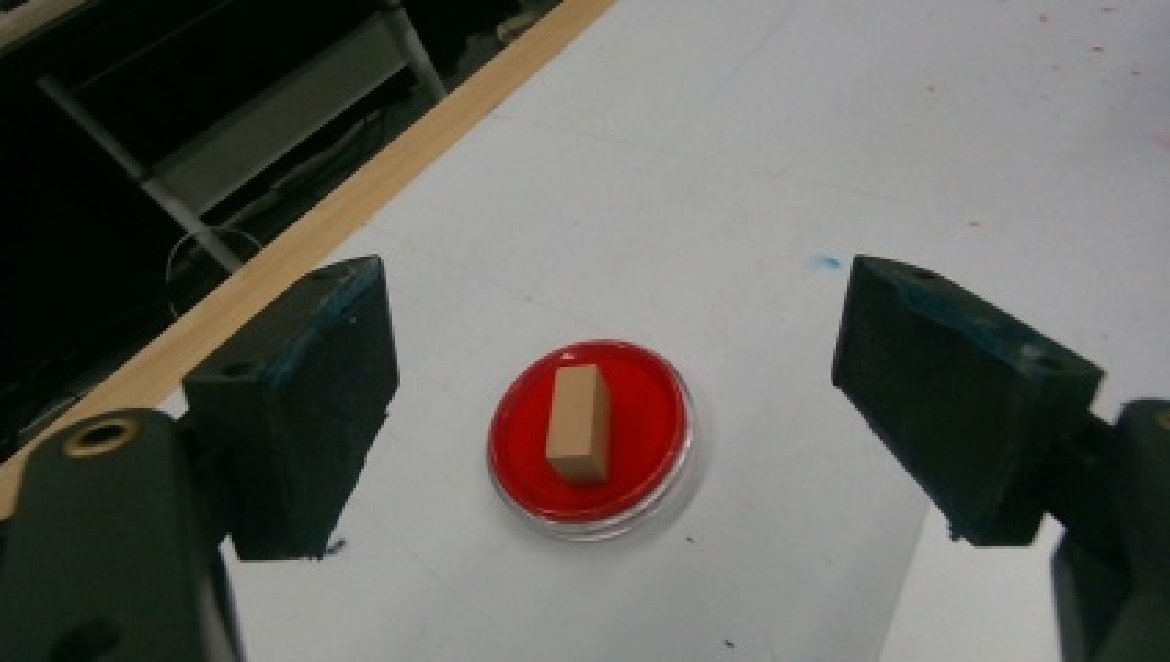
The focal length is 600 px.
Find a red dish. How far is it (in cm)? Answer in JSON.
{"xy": [644, 426], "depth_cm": 21.6}
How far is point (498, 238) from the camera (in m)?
0.330
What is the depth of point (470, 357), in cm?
28.1
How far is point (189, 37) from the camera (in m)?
1.341
